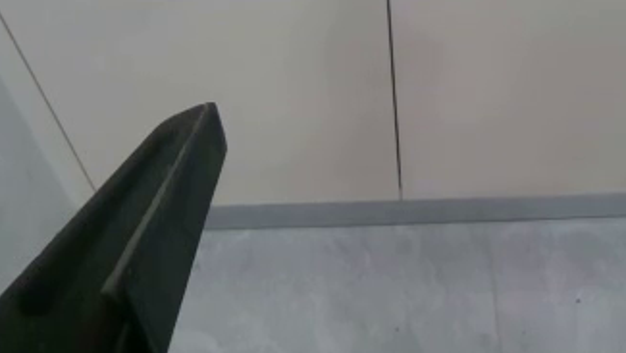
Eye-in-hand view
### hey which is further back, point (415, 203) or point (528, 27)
point (415, 203)

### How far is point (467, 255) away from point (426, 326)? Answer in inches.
5.2 in

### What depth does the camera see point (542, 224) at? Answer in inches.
37.4 in

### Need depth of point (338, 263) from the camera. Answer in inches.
38.2 in

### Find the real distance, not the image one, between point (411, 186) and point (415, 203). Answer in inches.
3.5 in

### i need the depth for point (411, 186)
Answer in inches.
34.3 in

